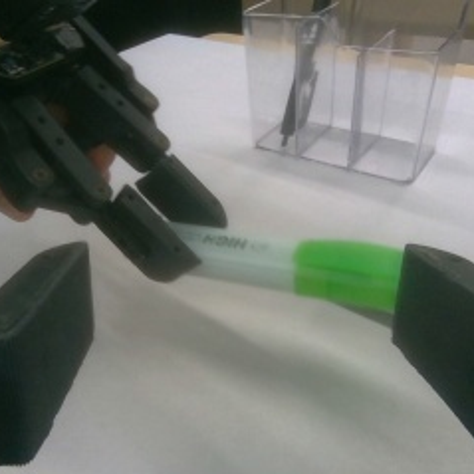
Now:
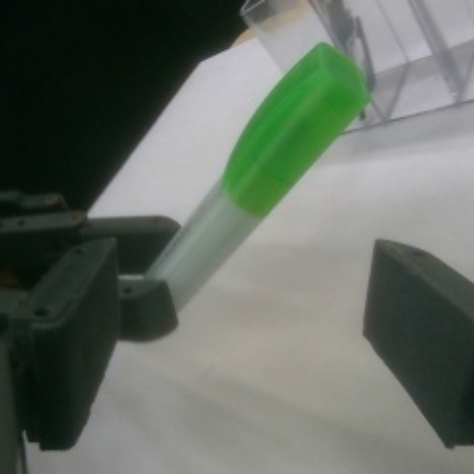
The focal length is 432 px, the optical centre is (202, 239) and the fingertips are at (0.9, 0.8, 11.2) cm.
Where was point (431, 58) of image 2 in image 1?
[347, 131]
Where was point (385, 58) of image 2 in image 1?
[318, 114]
